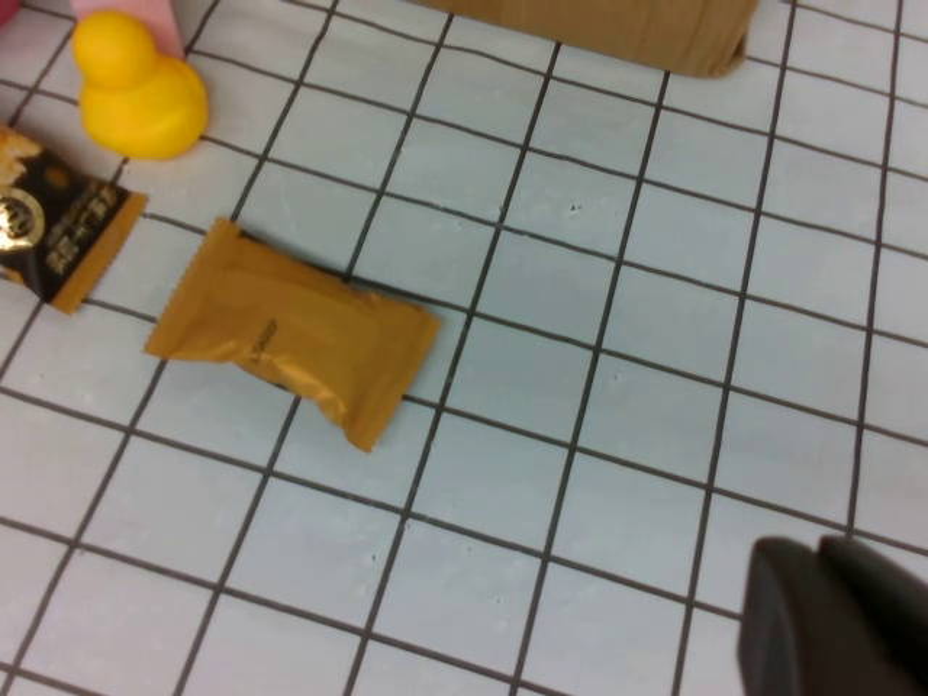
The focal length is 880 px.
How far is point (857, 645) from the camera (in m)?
0.086
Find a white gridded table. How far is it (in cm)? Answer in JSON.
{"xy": [624, 364], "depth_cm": 32.2}
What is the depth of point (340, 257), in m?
0.331
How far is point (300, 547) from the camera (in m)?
0.285
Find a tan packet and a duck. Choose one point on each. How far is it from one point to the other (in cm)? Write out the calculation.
Tan packet: pixel (292, 331), depth ≈ 29.1 cm
Duck: pixel (138, 87), depth ≈ 32.4 cm
Offset in the image plane ≈ 10.9 cm
Depth offset = 32.4 - 29.1 = 3.3 cm
Total distance = √(offset in the image plane² + depth offset²) = √(10.9² + 3.3²) = 11.4 cm
